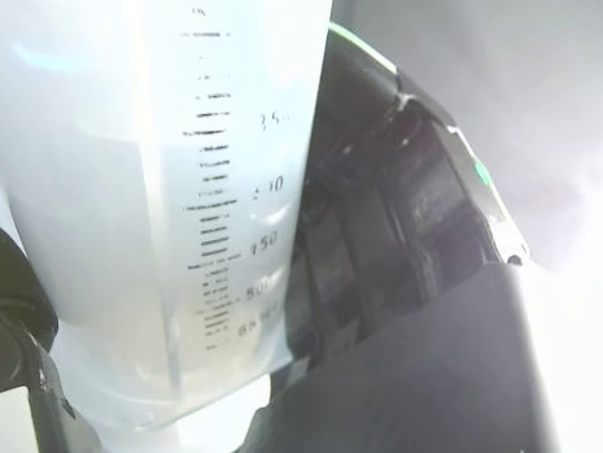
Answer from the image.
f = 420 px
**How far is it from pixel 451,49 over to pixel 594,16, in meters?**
Straight line: 0.09 m.

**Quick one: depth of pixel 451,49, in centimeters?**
Its depth is about 29 cm.

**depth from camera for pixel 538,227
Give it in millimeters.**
It's 309 mm away.

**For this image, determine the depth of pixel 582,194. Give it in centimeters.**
Roughly 29 cm from the viewpoint.

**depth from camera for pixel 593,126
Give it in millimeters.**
Pixel 593,126 sits about 268 mm away.

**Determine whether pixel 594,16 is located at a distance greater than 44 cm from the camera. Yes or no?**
No

